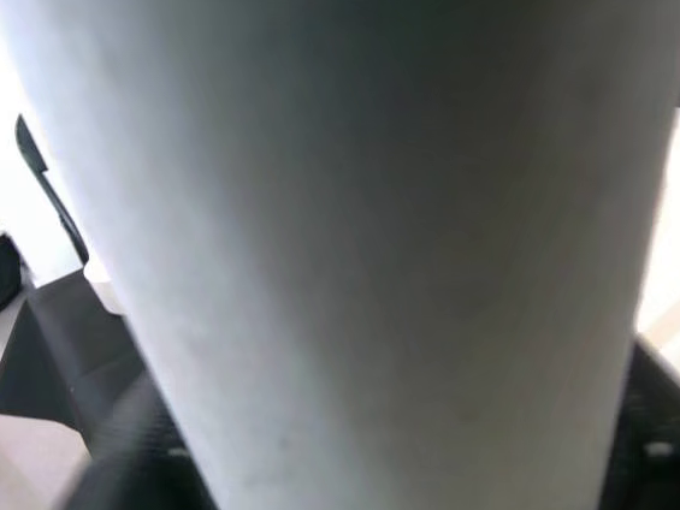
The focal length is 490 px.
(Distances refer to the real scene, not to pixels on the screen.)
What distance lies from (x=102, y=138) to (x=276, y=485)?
0.048m

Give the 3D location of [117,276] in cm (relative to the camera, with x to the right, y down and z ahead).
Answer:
(-2.8, 0.3, 6.1)

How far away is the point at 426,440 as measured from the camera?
0.059 m

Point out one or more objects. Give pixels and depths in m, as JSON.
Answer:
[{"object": "leg", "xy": [368, 199], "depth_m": 0.047}]

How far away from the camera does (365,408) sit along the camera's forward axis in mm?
57

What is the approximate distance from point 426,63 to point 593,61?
0.049ft

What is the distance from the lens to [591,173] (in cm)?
4.7

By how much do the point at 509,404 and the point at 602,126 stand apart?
32 millimetres

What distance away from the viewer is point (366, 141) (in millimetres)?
45

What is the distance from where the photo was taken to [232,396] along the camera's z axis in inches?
2.40

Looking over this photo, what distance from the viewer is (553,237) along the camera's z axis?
0.159 feet

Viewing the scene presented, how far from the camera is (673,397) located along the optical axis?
0.209 ft

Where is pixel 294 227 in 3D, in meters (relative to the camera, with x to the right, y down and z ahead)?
(-0.005, -0.003, 0.049)

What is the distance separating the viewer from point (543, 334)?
53 mm
